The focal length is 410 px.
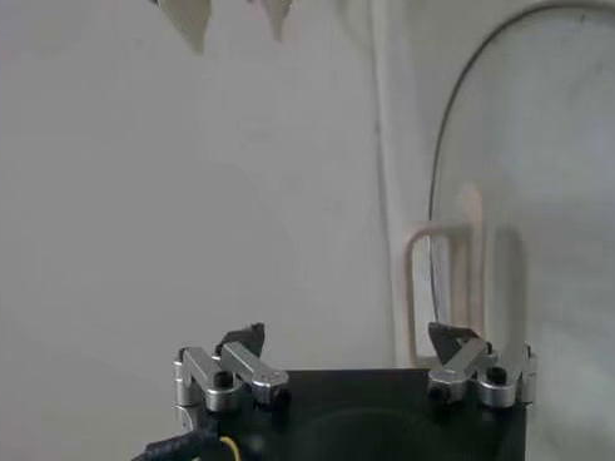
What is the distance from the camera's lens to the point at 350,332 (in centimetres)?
59.3

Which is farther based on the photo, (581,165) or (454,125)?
(454,125)

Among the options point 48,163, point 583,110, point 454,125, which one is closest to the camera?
point 583,110

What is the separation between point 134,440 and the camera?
58.8 centimetres

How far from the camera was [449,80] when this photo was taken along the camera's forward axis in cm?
31.5

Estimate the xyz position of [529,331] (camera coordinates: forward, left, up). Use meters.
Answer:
(0.226, -0.126, -0.057)

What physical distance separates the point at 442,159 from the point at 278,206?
0.29 metres

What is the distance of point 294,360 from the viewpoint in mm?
592

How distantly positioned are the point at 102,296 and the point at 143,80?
0.30 m

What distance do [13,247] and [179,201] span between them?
0.765 feet

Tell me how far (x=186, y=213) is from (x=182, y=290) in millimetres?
107

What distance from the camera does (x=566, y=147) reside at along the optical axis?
183 mm

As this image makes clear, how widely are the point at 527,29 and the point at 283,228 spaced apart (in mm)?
417

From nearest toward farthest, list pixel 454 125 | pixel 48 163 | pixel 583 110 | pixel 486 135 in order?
pixel 583 110 → pixel 486 135 → pixel 454 125 → pixel 48 163

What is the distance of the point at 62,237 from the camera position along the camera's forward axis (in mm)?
573

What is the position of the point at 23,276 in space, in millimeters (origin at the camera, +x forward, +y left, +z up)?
(575, 388, -63)

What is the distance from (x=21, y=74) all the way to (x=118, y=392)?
0.45m

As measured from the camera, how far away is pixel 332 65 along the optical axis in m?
0.57

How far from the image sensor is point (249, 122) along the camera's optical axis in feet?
1.88

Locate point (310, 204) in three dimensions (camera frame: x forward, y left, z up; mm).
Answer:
(582, -4, 36)

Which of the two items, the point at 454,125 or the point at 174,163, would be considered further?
the point at 174,163

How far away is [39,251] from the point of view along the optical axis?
57.3 centimetres

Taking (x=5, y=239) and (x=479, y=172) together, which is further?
(x=5, y=239)
